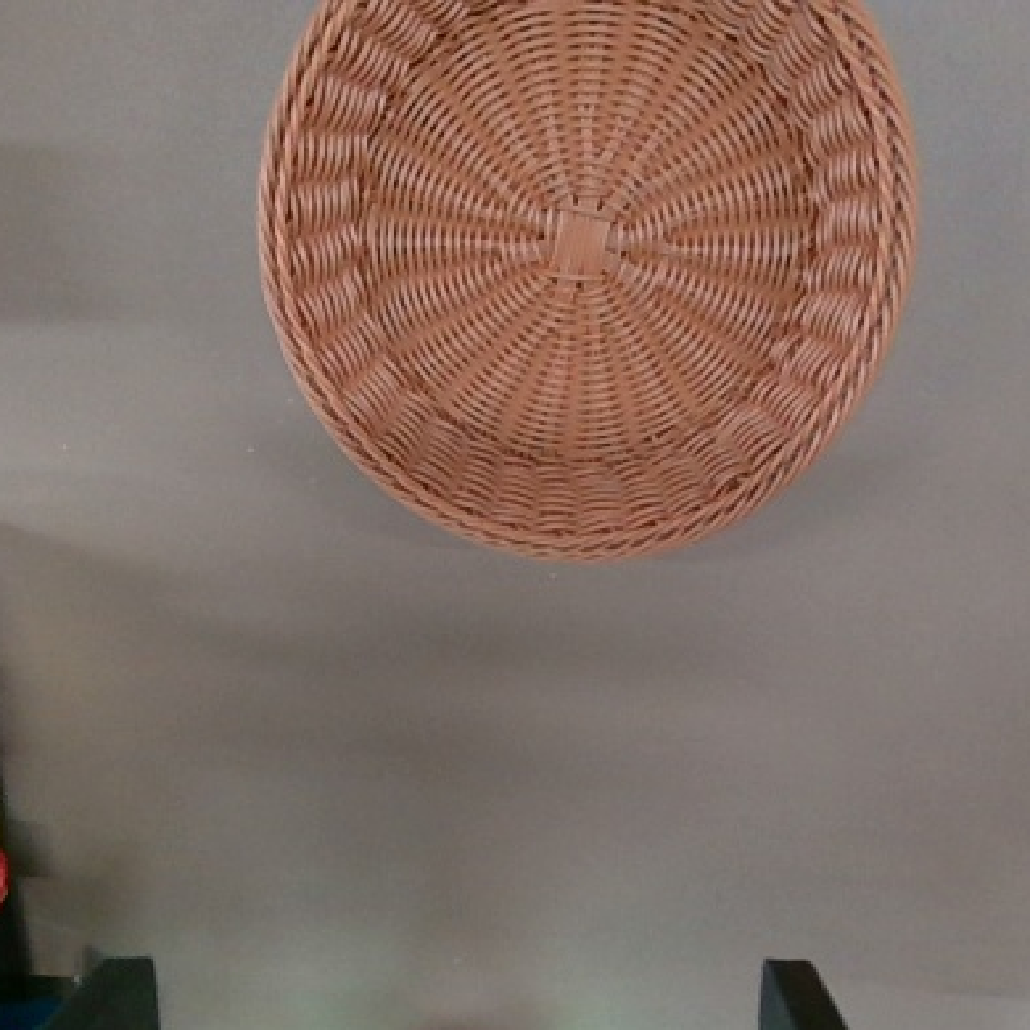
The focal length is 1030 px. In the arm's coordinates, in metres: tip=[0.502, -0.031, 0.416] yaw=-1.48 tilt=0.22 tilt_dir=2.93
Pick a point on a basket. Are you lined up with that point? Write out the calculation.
Basket: pixel (587, 252)
Going straight down, the gripper lands at: (563, 472)
Error right in the image ~ 0.012 m
Error up in the image ~ 0.106 m
Image right, in the arm's axes = (cos(yaw), sin(yaw)) = (cos(-1.48), sin(-1.48)) = (0.091, -0.996)
Image up, in the arm's axes = (-sin(yaw), cos(yaw)) = (0.996, 0.091)
Move = error right * image right + error up * image up = 0.012 * (0.091, -0.996) + 0.106 * (0.996, 0.091) = (0.107, -0.002) m
Goal = tip + move = (0.502, -0.031) + (0.107, -0.002) = (0.609, -0.033) m
Length of the move = sqrt(0.107**2 + (-0.002)**2) = 0.107 m
Lined up (within 0.02 m)? 0.107 >= 0.02, so no
